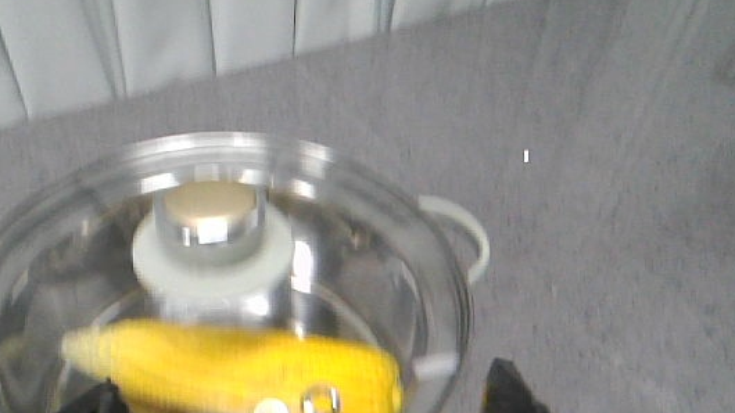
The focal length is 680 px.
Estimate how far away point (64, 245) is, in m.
0.358
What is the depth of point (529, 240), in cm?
54.9
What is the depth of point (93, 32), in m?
0.612
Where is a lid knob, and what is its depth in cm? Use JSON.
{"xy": [208, 221], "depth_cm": 26.9}
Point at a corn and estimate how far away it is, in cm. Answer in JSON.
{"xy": [172, 366], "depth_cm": 34.8}
